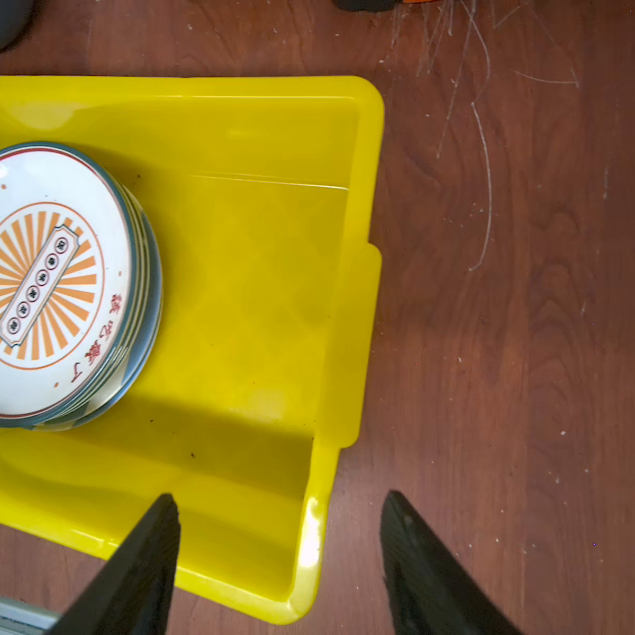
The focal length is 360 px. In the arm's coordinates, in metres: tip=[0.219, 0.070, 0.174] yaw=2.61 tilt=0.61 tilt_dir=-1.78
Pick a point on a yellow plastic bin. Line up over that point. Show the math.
Yellow plastic bin: at (363, 274)
Where the gripper would land: (308, 443)
Error right in the picture ≈ 0.026 m
Error up in the picture ≈ 0.074 m
Picture right, in the arm's axes = (cos(yaw), sin(yaw)) = (cos(2.61), sin(2.61)) = (-0.862, 0.507)
Picture up, in the arm's axes = (-sin(yaw), cos(yaw)) = (-0.507, -0.862)
Move = error right × picture right + error up × picture up = 0.026 × (-0.862, 0.507) + 0.074 × (-0.507, -0.862) = (-0.060, -0.051) m
Goal = tip + move = (0.219, 0.070) + (-0.060, -0.051) = (0.159, 0.019) m
Distance to move = √((-0.060)² + (-0.051)²) = 0.079 m
Lined up to begin with (within 0.02 m)? 0.079 ≥ 0.02, so no
